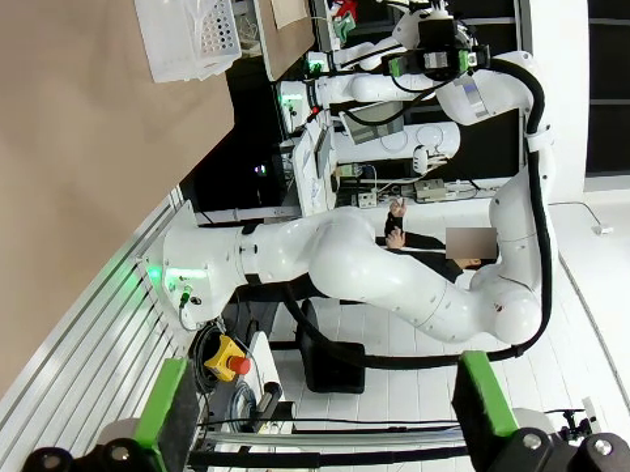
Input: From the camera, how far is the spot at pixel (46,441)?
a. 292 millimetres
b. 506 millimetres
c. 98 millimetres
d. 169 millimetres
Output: b
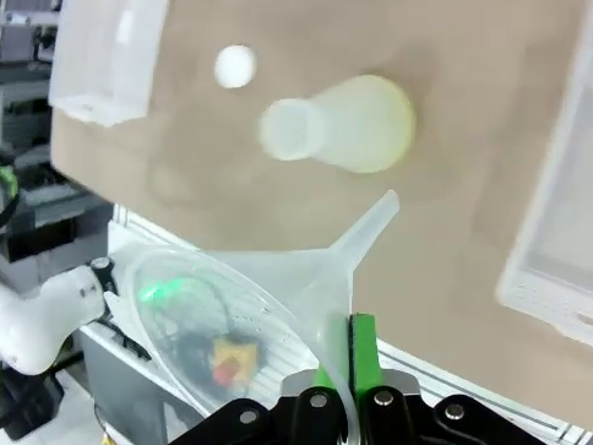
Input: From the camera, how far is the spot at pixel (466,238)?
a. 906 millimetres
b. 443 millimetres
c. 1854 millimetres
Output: b
